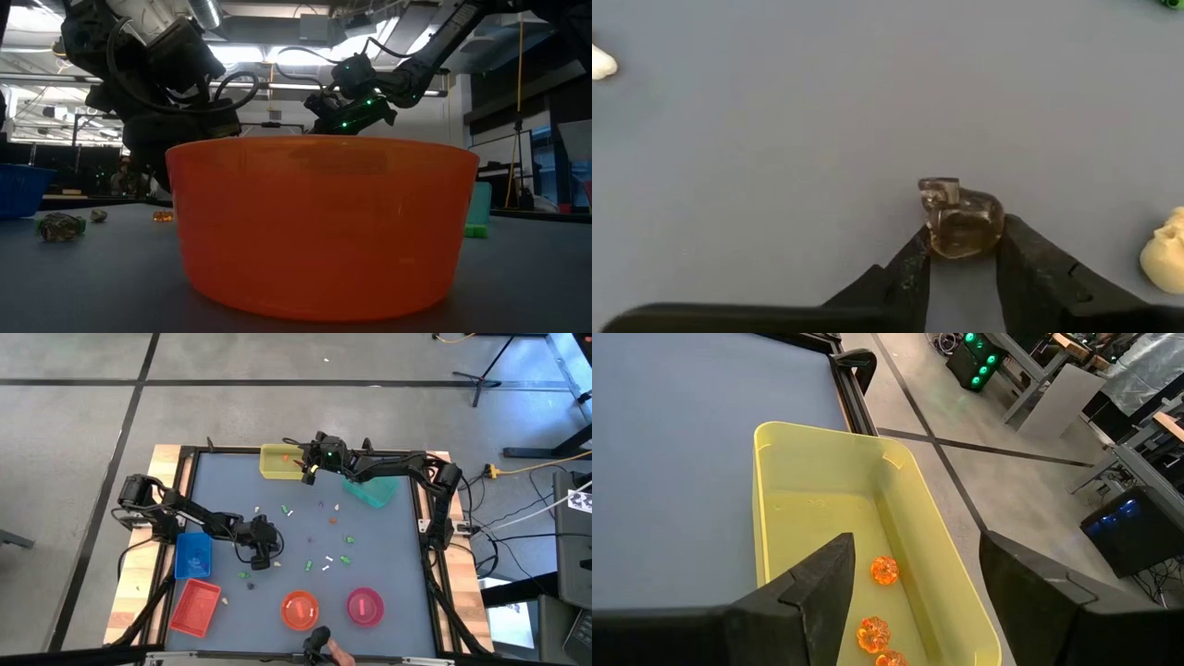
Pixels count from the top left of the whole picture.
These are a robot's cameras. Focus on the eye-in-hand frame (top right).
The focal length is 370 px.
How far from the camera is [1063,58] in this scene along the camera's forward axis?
0.129m

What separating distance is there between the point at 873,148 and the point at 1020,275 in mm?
61

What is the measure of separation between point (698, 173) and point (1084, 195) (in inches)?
4.69

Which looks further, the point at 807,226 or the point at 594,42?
the point at 594,42

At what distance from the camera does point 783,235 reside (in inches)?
4.27

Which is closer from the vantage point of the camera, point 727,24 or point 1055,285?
point 1055,285

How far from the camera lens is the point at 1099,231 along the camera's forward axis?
108 millimetres

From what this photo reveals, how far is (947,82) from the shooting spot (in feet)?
0.411

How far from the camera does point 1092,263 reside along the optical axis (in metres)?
0.105

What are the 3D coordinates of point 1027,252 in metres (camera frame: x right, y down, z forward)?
(0.030, 0.019, 0.078)

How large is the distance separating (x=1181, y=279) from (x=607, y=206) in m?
0.162

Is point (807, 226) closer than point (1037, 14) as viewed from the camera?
Yes

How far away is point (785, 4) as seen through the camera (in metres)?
0.136

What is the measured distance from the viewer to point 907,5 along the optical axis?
136 mm

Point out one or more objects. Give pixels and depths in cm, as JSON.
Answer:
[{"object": "beige skull", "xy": [1179, 250], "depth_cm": 9.5}, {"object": "dark grey trinket", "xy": [959, 220], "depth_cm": 9.6}]

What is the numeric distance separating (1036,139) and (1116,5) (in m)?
0.069

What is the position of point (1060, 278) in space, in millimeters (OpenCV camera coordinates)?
(32, 21, 66)

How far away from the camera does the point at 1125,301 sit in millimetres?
57
